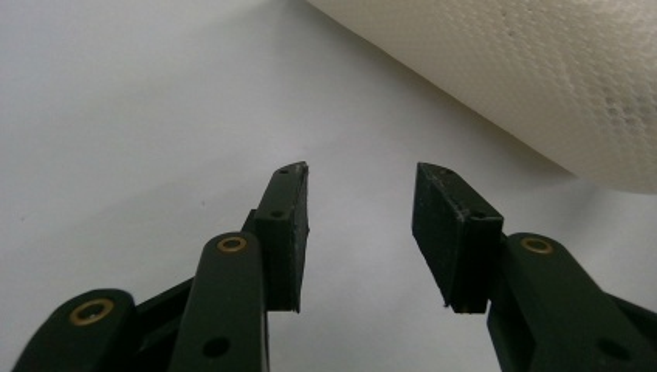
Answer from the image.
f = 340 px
Query: What's the distance between pixel <228, 222> and pixel <319, 341>?
a: 3.6 cm
b: 25.9 cm
c: 7.0 cm
d: 13.4 cm
Result: c
Query: In this picture, how far from the camera is pixel <13, 106>?
a: 4.7 cm
b: 16.5 cm
c: 8.8 cm
Result: b
Query: Check whether the distance from the camera to pixel <211, 299> is below 4 cm.
a: No
b: Yes
Result: a
Query: What's the depth of pixel <366, 56> in this frame?
a: 20.8 cm
b: 40.2 cm
c: 5.5 cm
d: 10.7 cm
Result: a
Query: From the camera, how far is pixel <337, 244>?
a: 16.6 cm
b: 26.3 cm
Result: a
Query: What's the camera's distance to pixel <319, 341>?
a: 15.0 cm
b: 9.2 cm
Result: a
Query: Find the depth of pixel <366, 341>.
a: 139.0 cm
b: 66.6 cm
c: 32.0 cm
d: 15.3 cm
Result: d
